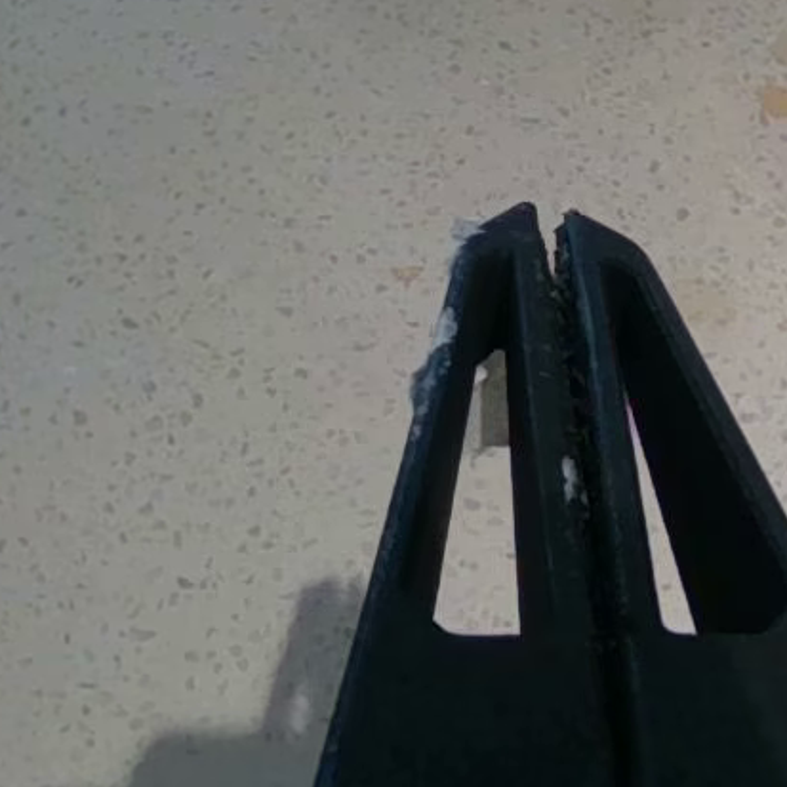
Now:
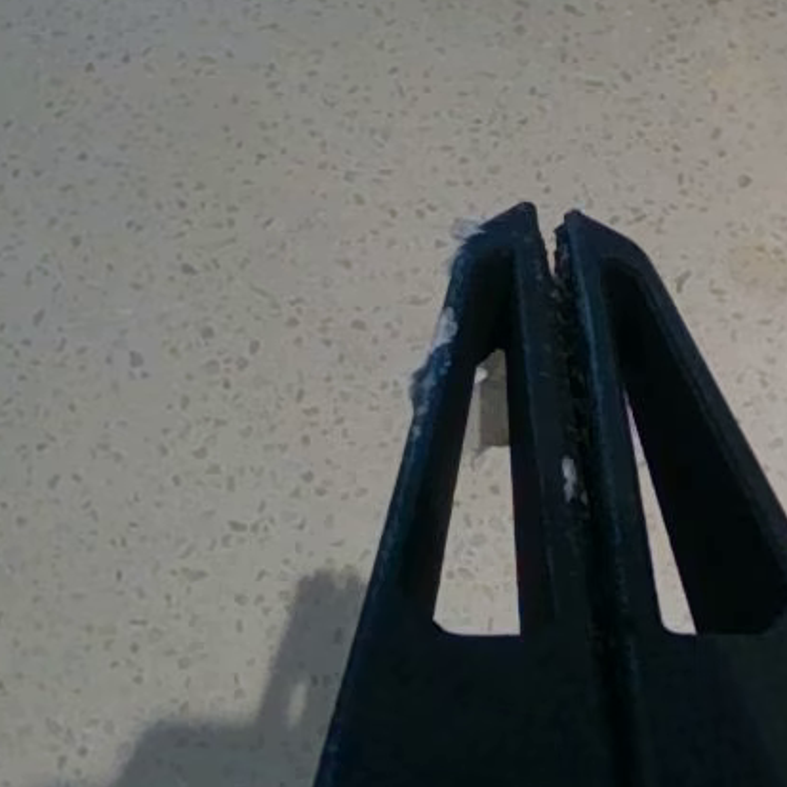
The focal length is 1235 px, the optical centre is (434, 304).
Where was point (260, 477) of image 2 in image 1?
[206, 532]
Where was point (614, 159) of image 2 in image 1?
[556, 195]
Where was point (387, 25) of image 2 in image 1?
[324, 68]
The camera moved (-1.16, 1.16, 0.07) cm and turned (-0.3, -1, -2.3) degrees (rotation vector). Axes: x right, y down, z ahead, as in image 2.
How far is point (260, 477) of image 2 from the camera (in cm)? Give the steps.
Same point in image 1: (206, 532)
Lens distortion: small
Without the rotation = (206, 532) rotated by (0.3, 1, 2.3) degrees = (220, 516)
Shift in x = 220 − 260 = -40 px
Pixels from centre = 220 − 434 = -214 px
Depth = (focal length × move right − pixels from centre × move ahead) / shift = (1235 × (-1.16) − (-214) × 0.07) / (-40) = (-1432.6 − (-14.98)) / (-40) = -1417.62 / (-40) = 35.4 cm
